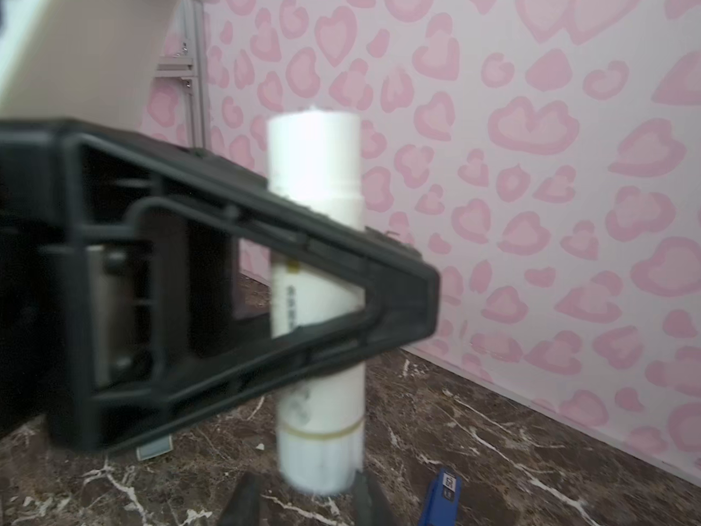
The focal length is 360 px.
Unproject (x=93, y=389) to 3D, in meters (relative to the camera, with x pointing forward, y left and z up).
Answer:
(0.068, 0.053, -0.024)

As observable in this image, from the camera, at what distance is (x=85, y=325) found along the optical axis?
66 mm

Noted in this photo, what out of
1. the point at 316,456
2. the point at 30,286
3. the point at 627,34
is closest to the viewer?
the point at 30,286

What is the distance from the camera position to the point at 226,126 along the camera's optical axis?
2.354 feet

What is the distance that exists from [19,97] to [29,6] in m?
0.018

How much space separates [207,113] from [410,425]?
2.185ft

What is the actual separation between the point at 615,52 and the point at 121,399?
22.27 inches

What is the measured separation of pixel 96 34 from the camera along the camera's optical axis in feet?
0.271

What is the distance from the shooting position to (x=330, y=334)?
0.082 meters

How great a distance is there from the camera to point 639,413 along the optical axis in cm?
57.0

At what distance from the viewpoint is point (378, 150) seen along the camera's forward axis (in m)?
0.602

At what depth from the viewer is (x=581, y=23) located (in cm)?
45.0

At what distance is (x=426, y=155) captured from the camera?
0.572 m

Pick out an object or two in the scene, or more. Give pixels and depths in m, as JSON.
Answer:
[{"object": "smooth white plastic cylindrical tube", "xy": [314, 156], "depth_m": 0.083}]

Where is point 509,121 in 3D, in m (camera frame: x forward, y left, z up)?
(0.512, -0.207, 0.176)

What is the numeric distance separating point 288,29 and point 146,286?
638mm

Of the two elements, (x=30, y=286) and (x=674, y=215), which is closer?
(x=30, y=286)

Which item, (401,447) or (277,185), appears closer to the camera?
(277,185)
